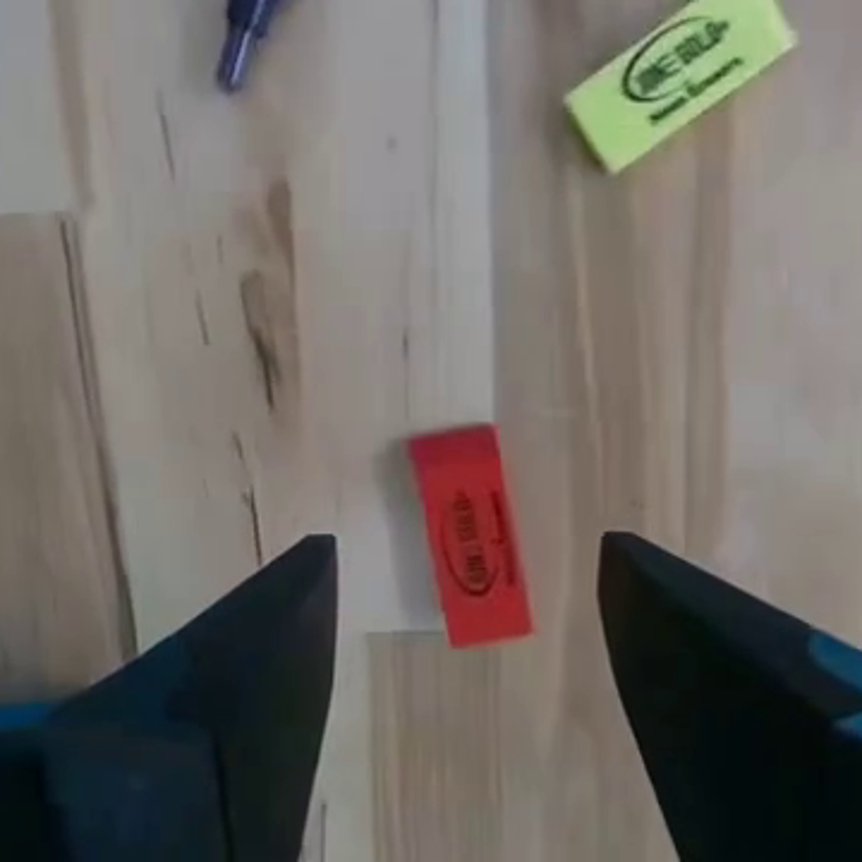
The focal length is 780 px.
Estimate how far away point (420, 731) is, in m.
0.189
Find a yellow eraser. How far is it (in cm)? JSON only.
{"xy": [721, 39], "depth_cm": 16.3}
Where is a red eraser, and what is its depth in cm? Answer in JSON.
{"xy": [456, 458], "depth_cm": 17.8}
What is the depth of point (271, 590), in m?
0.084
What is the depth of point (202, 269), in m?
0.175
